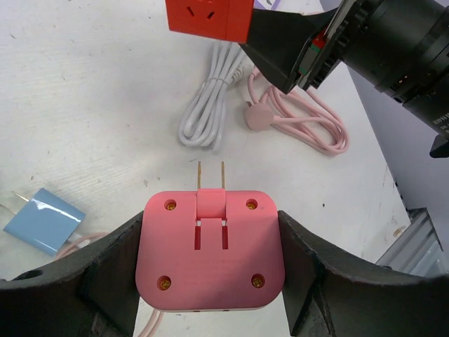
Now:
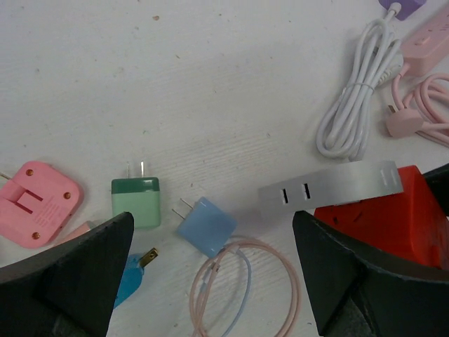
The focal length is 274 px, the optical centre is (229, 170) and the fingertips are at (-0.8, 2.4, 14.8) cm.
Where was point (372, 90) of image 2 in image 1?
[227, 84]
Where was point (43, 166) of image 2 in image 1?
out of view
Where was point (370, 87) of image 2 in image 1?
[224, 81]
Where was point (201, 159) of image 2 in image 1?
[45, 150]
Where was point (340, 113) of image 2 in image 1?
[198, 105]
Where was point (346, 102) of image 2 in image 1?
[203, 94]
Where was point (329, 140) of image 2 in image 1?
[187, 131]
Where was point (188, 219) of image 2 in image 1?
[19, 215]
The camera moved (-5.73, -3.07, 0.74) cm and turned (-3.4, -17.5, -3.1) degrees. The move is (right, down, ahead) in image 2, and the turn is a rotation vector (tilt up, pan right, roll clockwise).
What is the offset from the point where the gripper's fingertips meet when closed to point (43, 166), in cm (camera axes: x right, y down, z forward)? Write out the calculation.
Match in image 1: out of view, so can't triangulate
Estimated depth ≈ 23.2 cm
Right of the camera ≈ -15.9 cm
Down from the camera ≈ -0.4 cm
From the fingertips = (right, down, depth) − fingertips = (-15.9, -0.4, 23.2) − (-0.8, 2.4, 14.8) = (-15.1, -2.8, 8.4) cm
Between the fingers? no
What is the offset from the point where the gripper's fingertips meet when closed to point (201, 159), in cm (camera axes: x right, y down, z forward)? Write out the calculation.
Match in image 1: (45, 150)
Lens distortion: small
Corrected for the turn = (45, 150) rotated by (3.4, 17.5, 3.1) degrees = (149, 131)
Disparity in x = 149 − 201 = -52 px
Pixels from centre = 149 − 229 = -80 px
Depth = (focal length × move right − pixels from centre × move ahead) ÷ disparity = (274 × (-5.73) − (-80) × 0.74) ÷ (-52) = (-1570.02 − (-59.2)) ÷ (-52) = -1510.82 ÷ (-52) = 29.1 cm
Right of the camera = (x − centre x) × depth ÷ focal length = (201 − 229) × 29.1 ÷ 274 = -3.0 cm
Down from the camera = (y − centre y) × depth ÷ focal length = (159 − 170) × 29.1 ÷ 274 = -1.2 cm
From the fingertips = (right, down, depth) − fingertips = (-3.0, -1.2, 29.1) − (-0.8, 2.4, 14.8) = (-2.2, -3.6, 14.3) cm
Between the fingers? no
